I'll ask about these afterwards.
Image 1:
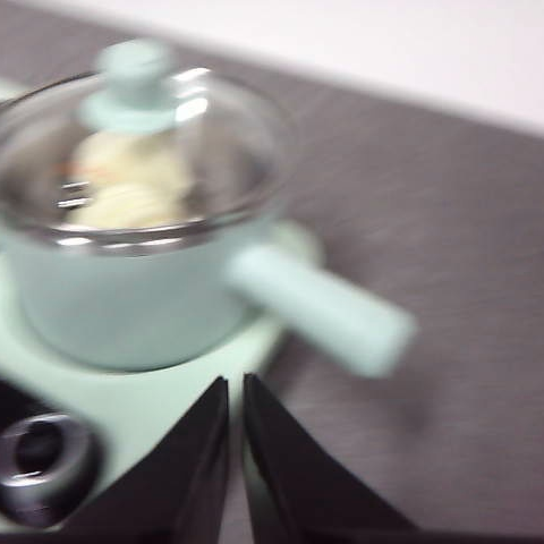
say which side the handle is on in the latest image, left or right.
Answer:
right
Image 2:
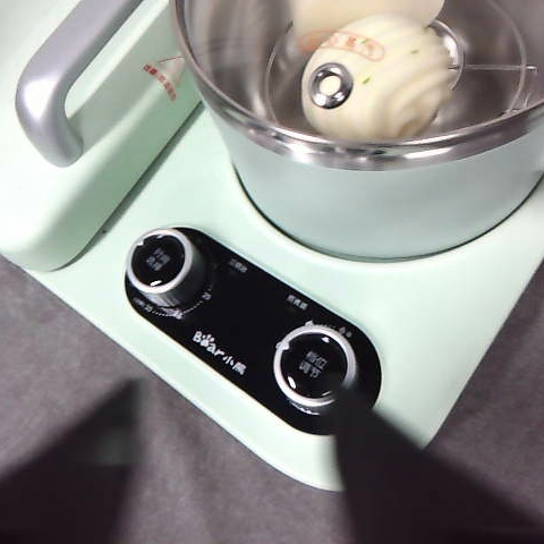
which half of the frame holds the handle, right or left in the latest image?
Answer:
left
